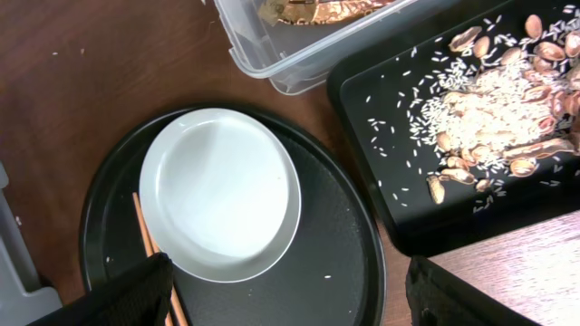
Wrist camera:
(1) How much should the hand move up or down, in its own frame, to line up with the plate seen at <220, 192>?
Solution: down by 0.096 meters
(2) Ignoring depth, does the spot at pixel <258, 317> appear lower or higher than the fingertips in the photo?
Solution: lower
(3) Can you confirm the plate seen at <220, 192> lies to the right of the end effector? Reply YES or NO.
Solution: NO
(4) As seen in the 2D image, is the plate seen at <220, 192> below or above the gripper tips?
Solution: above
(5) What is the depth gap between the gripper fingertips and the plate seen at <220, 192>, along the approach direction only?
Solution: 0.213 meters
